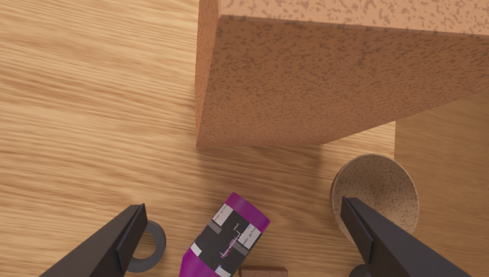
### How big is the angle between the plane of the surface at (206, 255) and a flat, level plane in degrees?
Roughly 26°.

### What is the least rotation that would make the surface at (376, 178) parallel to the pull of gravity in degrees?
Roughly 31°.

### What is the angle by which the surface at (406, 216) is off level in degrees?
Roughly 68°.

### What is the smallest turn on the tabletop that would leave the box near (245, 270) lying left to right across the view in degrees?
Roughly 5°.

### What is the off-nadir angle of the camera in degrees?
Roughly 15°.

